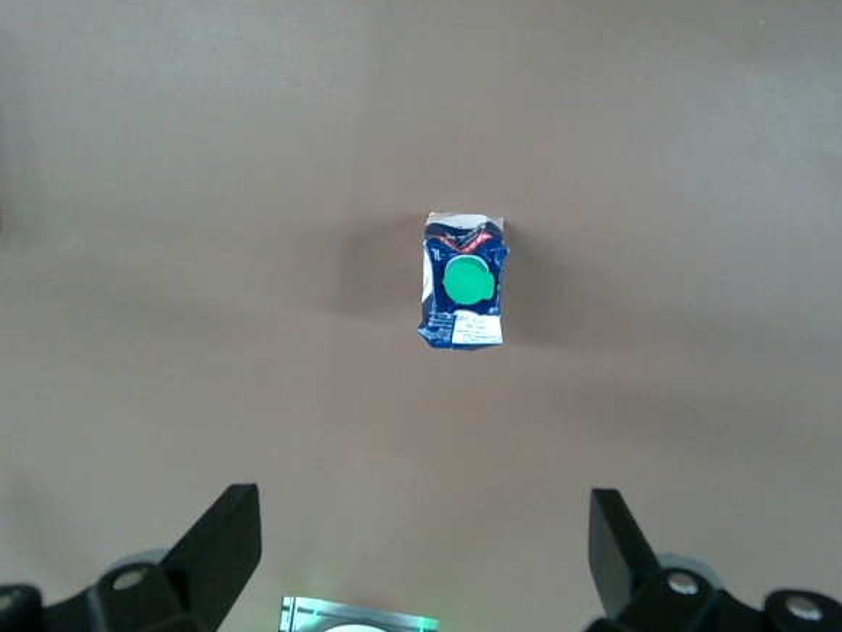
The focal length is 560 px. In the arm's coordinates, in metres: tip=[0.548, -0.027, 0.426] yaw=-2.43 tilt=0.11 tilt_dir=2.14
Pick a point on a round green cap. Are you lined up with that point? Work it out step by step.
Round green cap: pixel (468, 281)
Going straight down, the gripper lands at: (453, 307)
Error right in the image ≈ 0.011 m
Error up in the image ≈ 0.019 m
Image right, in the arm's axes = (cos(yaw), sin(yaw)) = (cos(-2.43), sin(-2.43)) = (-0.757, -0.653)
Image up, in the arm's axes = (-sin(yaw), cos(yaw)) = (0.653, -0.757)
Move = error right × image right + error up × image up = 0.011 × (-0.757, -0.653) + 0.019 × (0.653, -0.757) = (0.004, -0.022) m
Target = tip + move = (0.548, -0.027) + (0.004, -0.022) = (0.552, -0.049) m
Distance to move = √(0.004² + (-0.022)²) = 0.022 m
Lined up (within 0.02 m)? 0.022 ≥ 0.02, so no
